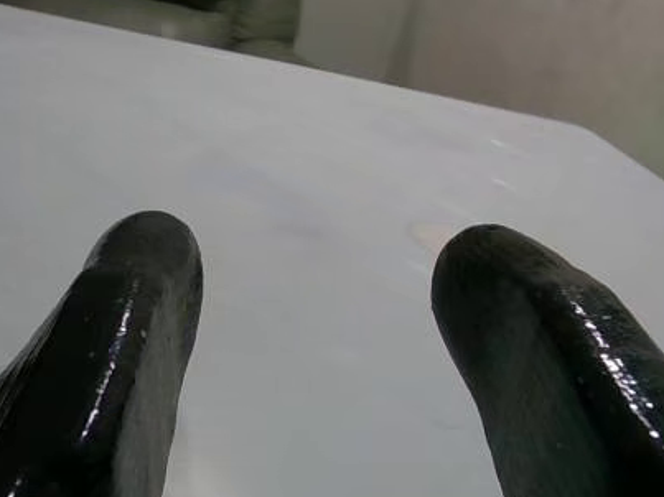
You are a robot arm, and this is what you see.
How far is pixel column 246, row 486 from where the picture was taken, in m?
It's 0.216 m away.
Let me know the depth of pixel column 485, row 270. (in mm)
Maybe 93 mm.
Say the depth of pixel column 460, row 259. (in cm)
It's about 10.1 cm away.
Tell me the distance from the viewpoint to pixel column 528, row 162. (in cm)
Maybe 70.4 cm.
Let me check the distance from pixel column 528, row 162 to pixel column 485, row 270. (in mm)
Roughly 644 mm in a straight line.
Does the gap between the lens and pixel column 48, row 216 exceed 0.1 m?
yes
